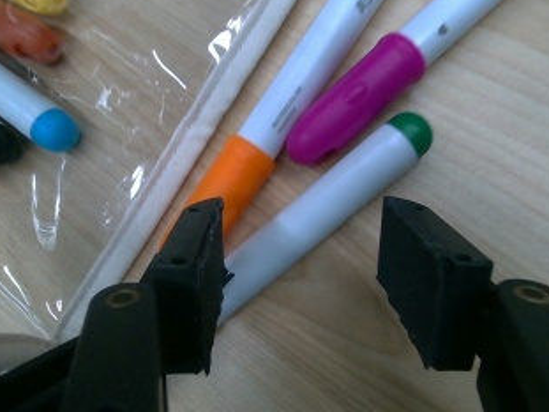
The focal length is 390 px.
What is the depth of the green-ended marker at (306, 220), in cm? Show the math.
True size: about 1.3 cm
Edges: (293, 204), (322, 239)
Size in pixels = sqrt((322 - 293)^2 + (239 - 204)^2) = 45 px
Depth = focal length * true size / size in pixels = 390 * 1.3 / 45 = 11.3 cm
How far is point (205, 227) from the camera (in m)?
0.082
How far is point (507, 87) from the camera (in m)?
0.119
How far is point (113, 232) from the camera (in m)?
0.132
